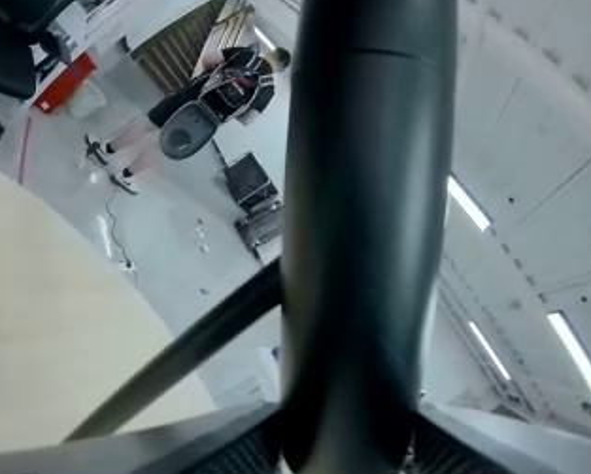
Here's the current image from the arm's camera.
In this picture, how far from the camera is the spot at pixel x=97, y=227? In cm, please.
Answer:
176.6 centimeters
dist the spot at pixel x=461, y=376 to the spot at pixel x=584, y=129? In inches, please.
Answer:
193.8 inches
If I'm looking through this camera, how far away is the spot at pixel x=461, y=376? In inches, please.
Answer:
171.2 inches
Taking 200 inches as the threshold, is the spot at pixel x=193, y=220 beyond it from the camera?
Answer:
no
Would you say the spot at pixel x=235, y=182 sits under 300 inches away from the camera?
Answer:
yes
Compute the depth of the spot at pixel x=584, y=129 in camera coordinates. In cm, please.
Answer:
101.6 centimeters
